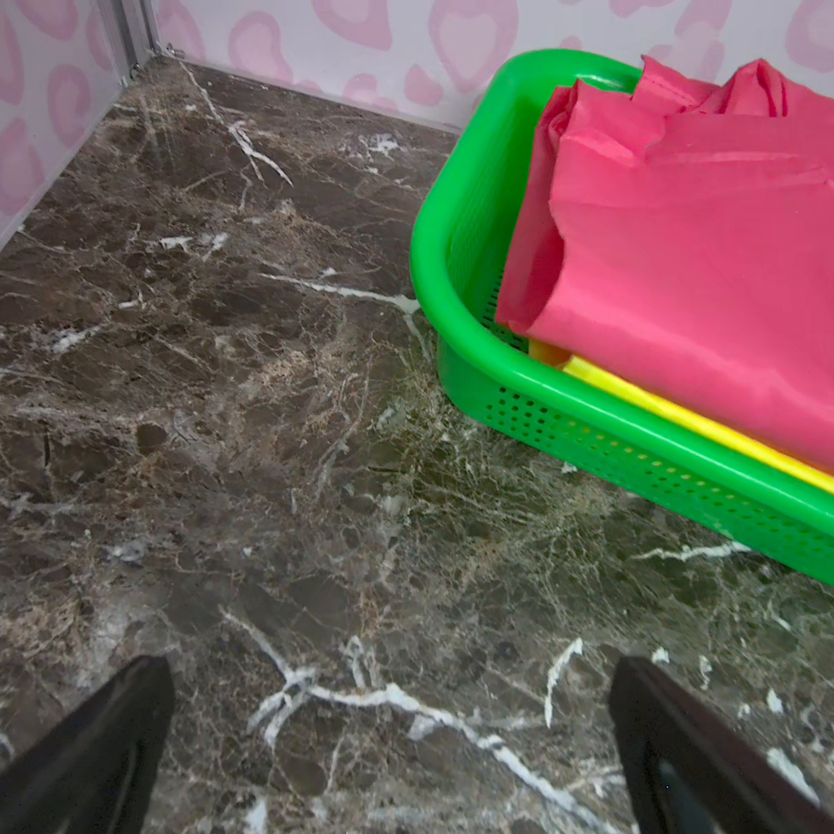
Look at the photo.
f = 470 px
my fingertips and the yellow folded sheet @ 742,445, less than 40 cm apart? Return a boolean.
=> true
